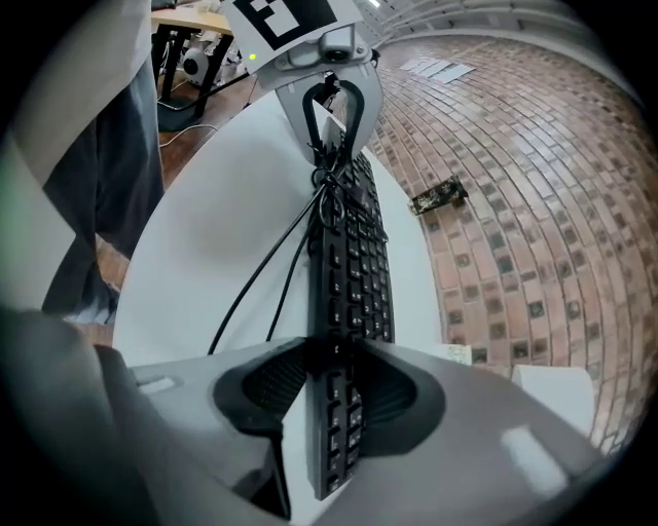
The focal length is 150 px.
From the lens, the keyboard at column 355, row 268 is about 13.7 cm away.
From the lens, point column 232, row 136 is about 11.1 cm away.
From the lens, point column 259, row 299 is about 9.7 cm away.
